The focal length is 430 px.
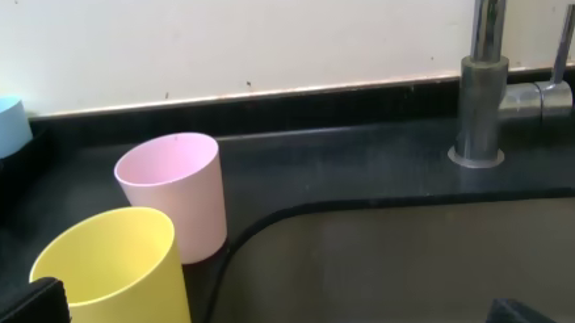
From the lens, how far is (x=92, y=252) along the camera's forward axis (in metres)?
0.257

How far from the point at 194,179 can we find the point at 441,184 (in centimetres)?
22.3

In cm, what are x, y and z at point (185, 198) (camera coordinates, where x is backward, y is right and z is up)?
(-29.8, -7.1, -2.6)

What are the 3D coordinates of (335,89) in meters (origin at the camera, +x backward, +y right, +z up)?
(-0.481, 0.053, 0.080)

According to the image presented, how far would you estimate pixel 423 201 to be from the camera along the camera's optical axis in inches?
14.90

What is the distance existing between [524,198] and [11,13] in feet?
1.830

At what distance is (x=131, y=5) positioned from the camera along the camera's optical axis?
0.459 m

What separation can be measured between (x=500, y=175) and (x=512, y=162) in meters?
0.026

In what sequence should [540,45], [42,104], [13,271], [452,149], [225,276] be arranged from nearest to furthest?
1. [225,276]
2. [13,271]
3. [452,149]
4. [540,45]
5. [42,104]

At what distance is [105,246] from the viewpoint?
0.861ft

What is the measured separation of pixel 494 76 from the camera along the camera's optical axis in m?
0.366

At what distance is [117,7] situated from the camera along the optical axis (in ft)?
1.510

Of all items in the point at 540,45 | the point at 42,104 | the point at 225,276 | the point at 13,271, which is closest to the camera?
the point at 225,276

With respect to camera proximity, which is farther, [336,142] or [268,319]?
[336,142]

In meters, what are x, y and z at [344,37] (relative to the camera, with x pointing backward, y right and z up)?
(-0.462, 0.061, 0.133)

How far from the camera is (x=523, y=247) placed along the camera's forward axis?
39.2 centimetres

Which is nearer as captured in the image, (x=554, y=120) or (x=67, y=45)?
(x=554, y=120)

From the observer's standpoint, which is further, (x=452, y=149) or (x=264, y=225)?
(x=452, y=149)

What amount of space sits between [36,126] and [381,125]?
0.421 metres

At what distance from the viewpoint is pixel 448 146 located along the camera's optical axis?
44.1 cm

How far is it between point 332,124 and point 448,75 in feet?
0.446

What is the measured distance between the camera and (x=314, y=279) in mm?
406

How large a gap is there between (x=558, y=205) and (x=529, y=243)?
0.142ft
